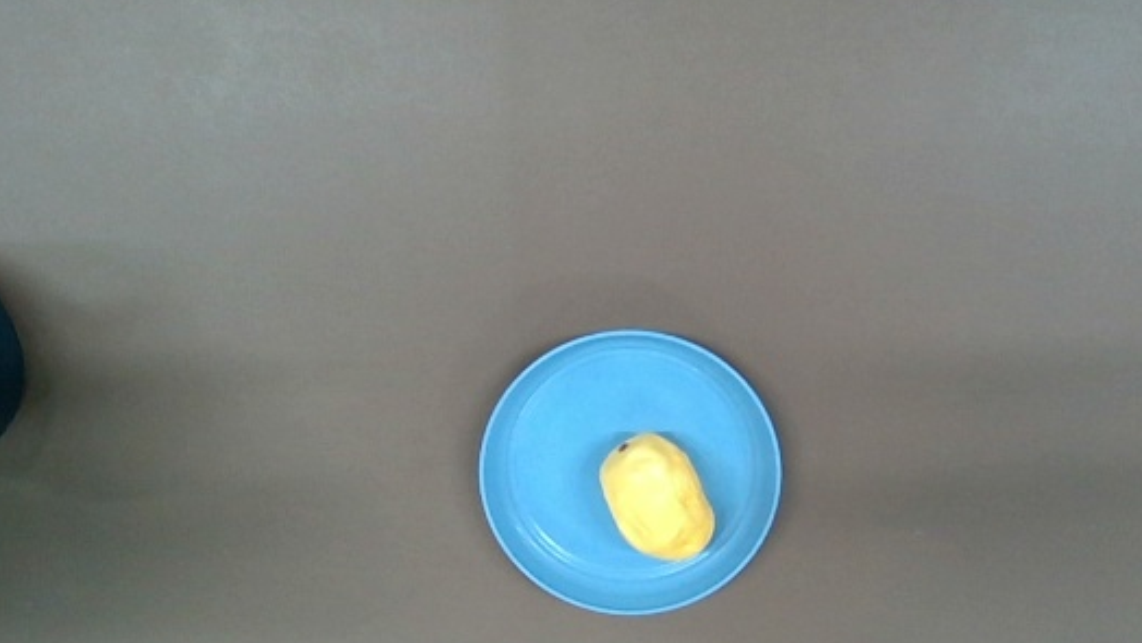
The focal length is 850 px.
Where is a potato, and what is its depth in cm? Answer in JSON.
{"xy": [659, 498], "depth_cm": 52.9}
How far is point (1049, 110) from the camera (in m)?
0.514
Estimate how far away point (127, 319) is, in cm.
54.7
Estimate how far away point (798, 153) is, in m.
0.521
